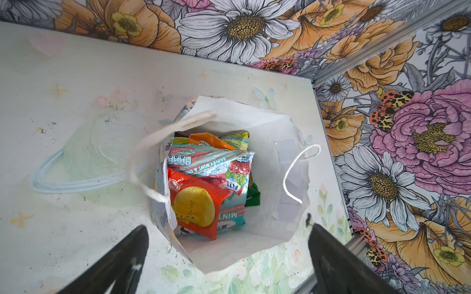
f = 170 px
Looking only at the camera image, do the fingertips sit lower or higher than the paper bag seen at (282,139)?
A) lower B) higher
A)
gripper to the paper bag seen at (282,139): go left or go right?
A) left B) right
B)
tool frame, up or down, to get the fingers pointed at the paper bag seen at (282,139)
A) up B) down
B)
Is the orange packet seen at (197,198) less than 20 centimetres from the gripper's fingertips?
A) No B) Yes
B)
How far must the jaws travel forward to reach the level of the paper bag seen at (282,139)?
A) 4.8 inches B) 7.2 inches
B)
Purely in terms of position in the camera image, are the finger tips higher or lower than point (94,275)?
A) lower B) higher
B)
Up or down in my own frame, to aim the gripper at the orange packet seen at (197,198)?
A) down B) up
A)
